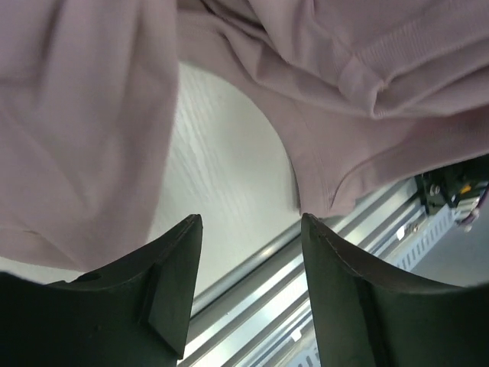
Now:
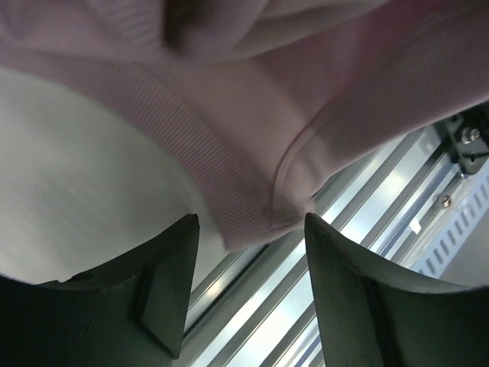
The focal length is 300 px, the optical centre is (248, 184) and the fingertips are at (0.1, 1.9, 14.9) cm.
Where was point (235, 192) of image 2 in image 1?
[318, 182]
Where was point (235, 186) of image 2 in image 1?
[319, 179]
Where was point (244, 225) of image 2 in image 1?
[318, 203]
